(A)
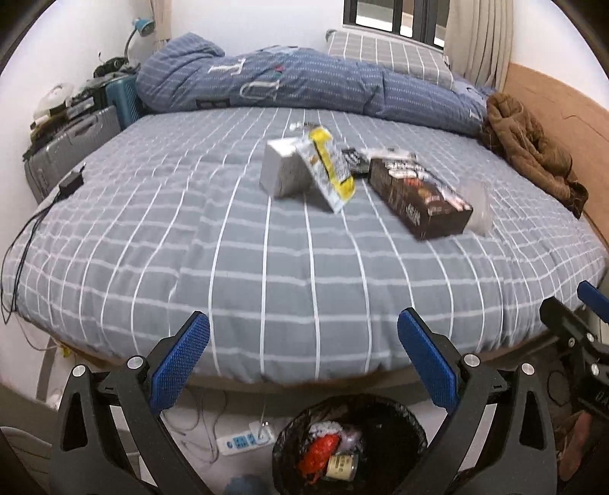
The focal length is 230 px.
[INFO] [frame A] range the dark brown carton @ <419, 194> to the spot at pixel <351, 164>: 0.174 metres
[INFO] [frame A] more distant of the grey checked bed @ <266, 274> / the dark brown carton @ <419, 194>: The dark brown carton
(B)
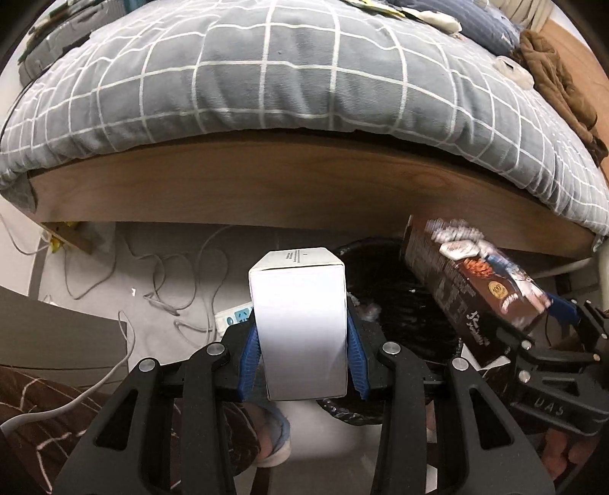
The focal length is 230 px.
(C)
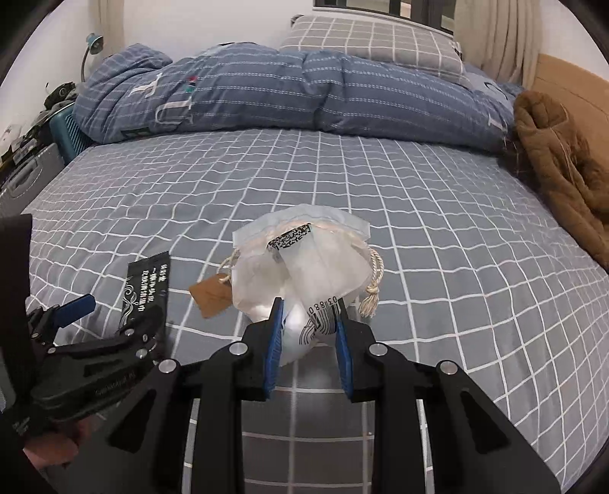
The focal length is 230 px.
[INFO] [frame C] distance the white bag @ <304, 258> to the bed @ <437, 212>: 0.270 metres
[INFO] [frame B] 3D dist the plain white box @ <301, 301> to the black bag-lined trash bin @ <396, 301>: 0.406 metres
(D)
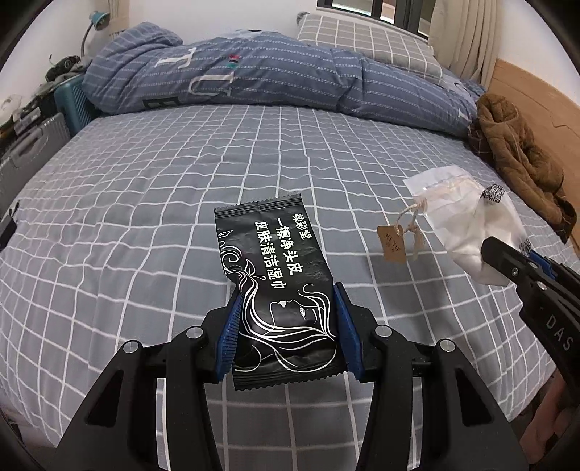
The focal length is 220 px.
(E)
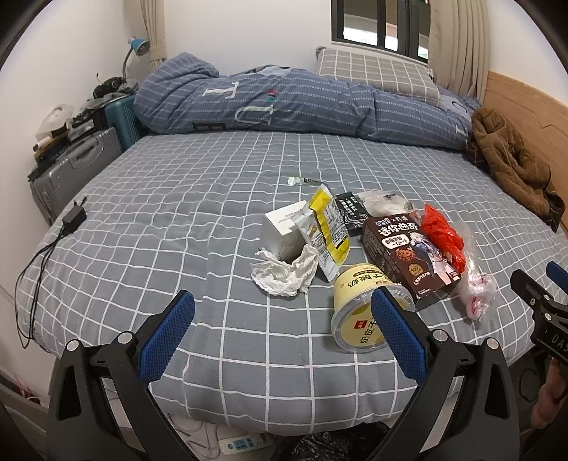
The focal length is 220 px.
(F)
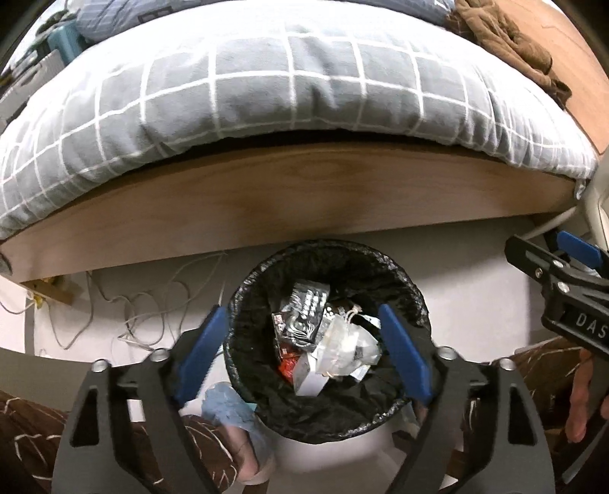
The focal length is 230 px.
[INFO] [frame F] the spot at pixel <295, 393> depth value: 0.358 metres
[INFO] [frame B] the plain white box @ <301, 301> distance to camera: 0.093 metres
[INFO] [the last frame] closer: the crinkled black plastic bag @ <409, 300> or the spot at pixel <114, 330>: The crinkled black plastic bag @ <409, 300>
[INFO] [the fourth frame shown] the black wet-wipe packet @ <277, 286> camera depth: 0.111 metres
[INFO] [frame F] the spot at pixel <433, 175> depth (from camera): 0.232 metres
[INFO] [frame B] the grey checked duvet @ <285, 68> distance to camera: 0.117 metres
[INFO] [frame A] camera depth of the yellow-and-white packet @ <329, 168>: 0.302 metres
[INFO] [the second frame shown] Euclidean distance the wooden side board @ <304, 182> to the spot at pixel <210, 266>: 0.414 metres
